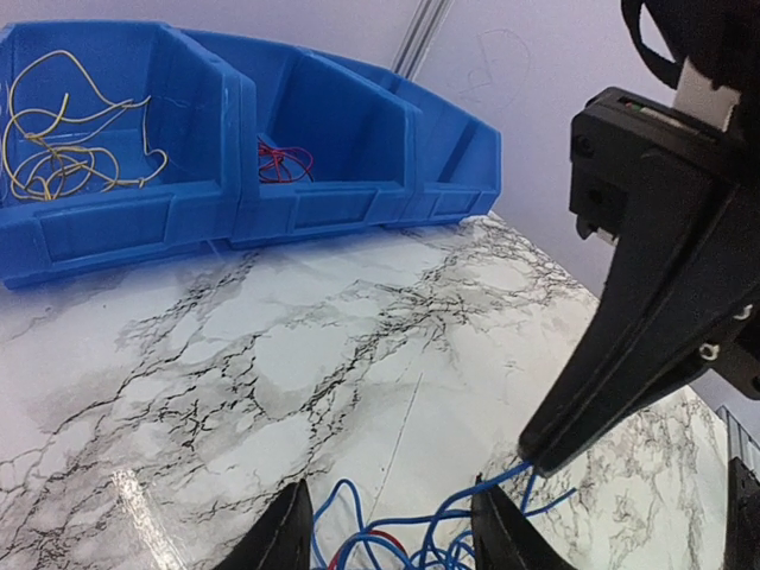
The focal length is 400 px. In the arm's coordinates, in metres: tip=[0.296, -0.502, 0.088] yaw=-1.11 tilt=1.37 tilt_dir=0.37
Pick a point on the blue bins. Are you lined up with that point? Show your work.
Blue bins: at (178, 220)
Spot straight below the gripper: (316, 562)
Offset right in the picture ≈ -0.110 m
Offset up in the picture ≈ 0.135 m
Picture right, in the arm's axes = (cos(yaw), sin(yaw)) = (cos(-1.11), sin(-1.11)) = (0.445, -0.896)
Picture up, in the arm's axes = (-sin(yaw), cos(yaw)) = (0.896, 0.445)
Move = offset right × picture right + offset up × picture up = -0.110 × (0.445, -0.896) + 0.135 × (0.896, 0.445) = (0.072, 0.159) m
New position = tip + move = (0.296, -0.502) + (0.072, 0.159) = (0.368, -0.343) m
Length of the move = √(0.072² + 0.159²) = 0.175 m
Lined up (within 0.02 m)? 0.175 ≥ 0.02, so no
